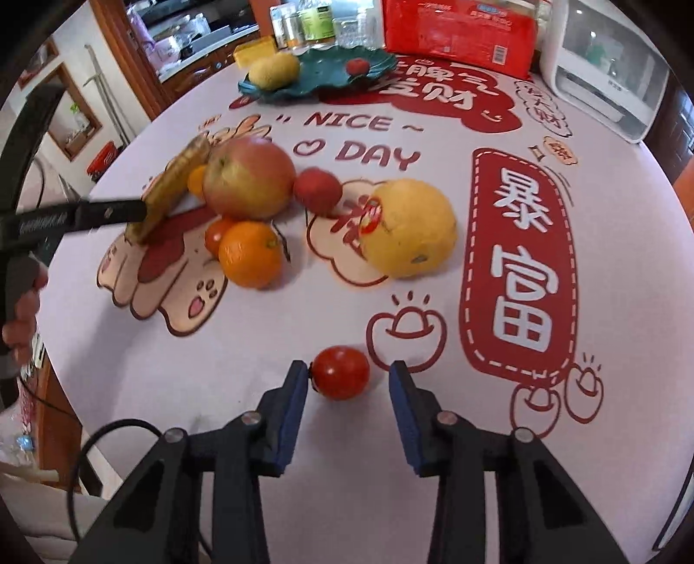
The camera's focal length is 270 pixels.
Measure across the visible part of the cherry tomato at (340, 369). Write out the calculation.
Physical span ≈ 2.7 cm
Edges: (340, 345), (340, 400)
Apparent span = 400 - 345 = 55 px
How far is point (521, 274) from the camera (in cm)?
15.0
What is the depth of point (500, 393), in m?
0.125
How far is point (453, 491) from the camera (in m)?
0.047
